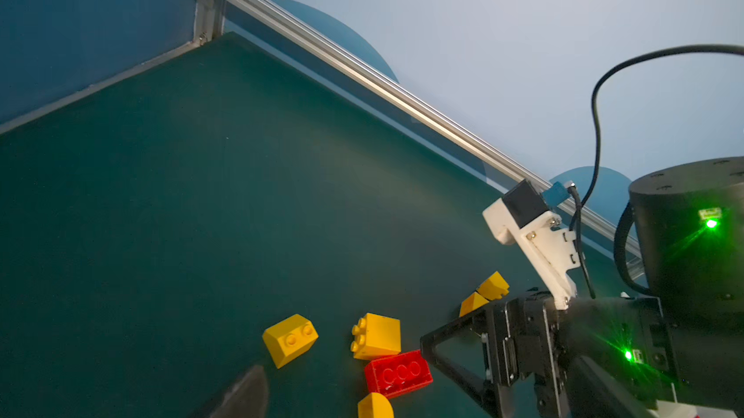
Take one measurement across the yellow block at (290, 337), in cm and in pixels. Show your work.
Real size ≈ 3.3 cm
Edge pixels: (281, 321), (300, 355)
Size in pixels = √((300 - 281)² + (355 - 321)²) = 39 px
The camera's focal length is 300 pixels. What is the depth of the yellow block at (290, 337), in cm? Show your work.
Depth = focal length · real size / size in pixels = 300 · 3.3 / 39 = 25.4 cm
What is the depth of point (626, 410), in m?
0.07
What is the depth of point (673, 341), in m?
0.15
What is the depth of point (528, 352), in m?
0.20
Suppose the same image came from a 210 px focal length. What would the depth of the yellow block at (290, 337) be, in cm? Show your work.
Depth = focal length · real size / size in pixels = 210 · 3.3 / 39 = 17.8 cm
